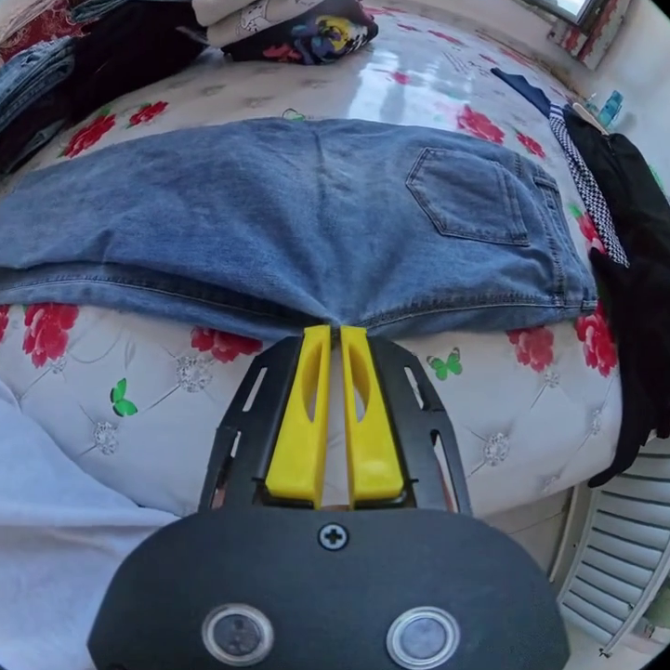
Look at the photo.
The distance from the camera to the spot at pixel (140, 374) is 0.201 m.
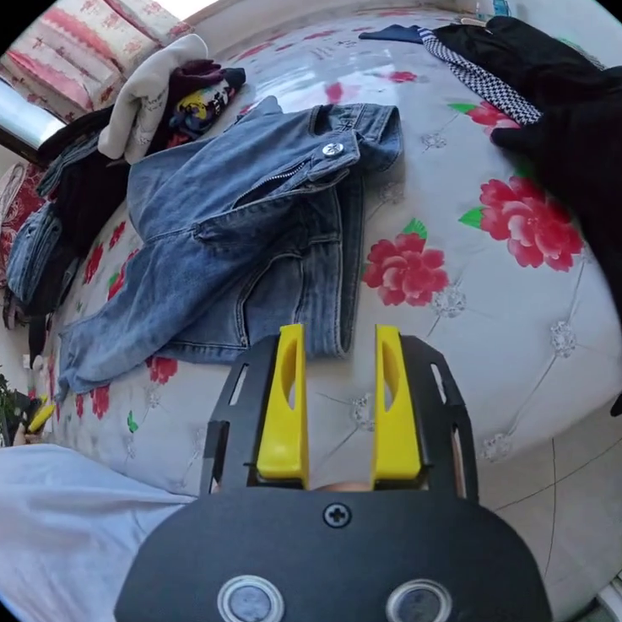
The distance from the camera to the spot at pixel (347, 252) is 0.230 m.
